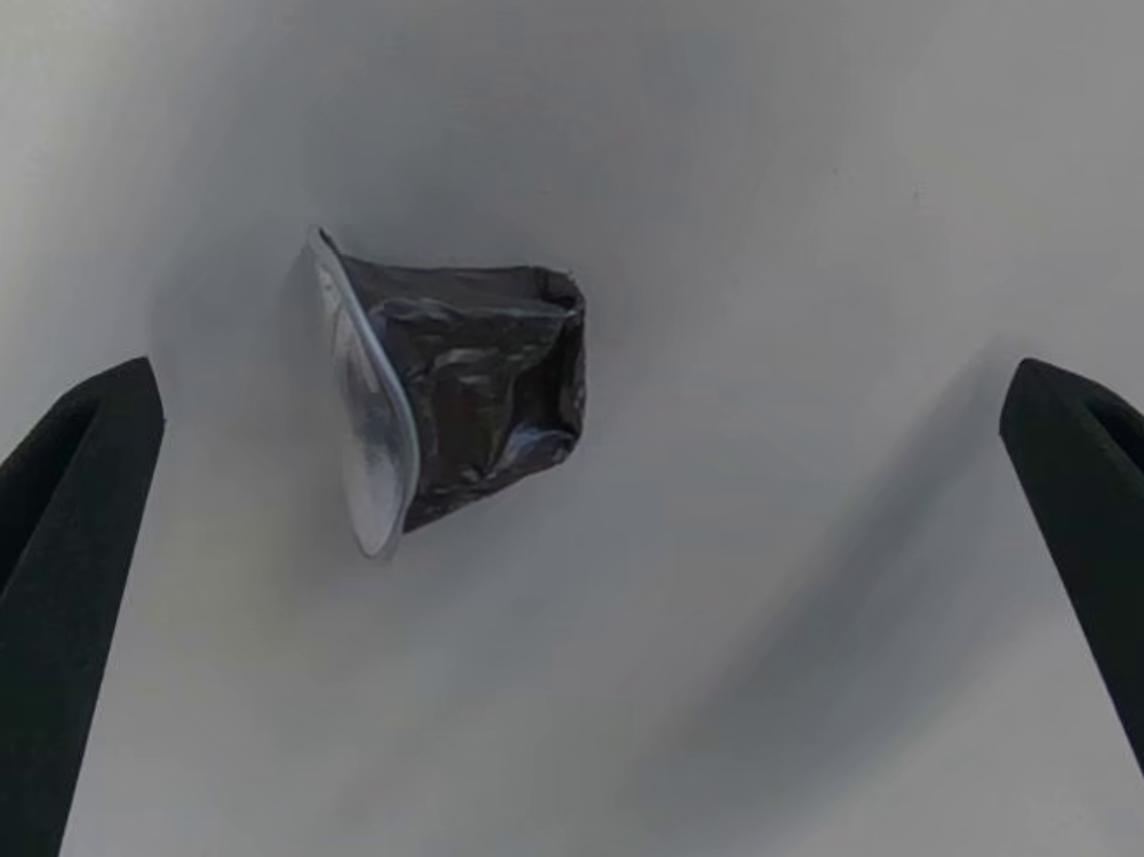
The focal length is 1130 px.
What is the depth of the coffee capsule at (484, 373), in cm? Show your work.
Actual size ≈ 2.6 cm
Opposite edges: (340, 395), (586, 358)
Size in the image = √((586 - 340)² + (395 - 358)²) = 249 px
Distance = focal length × actual size / size in the image = 1130 × 2.6 / 249 = 11.8 cm
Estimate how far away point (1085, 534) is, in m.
0.105
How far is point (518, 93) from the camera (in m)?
0.115
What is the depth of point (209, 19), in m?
0.112
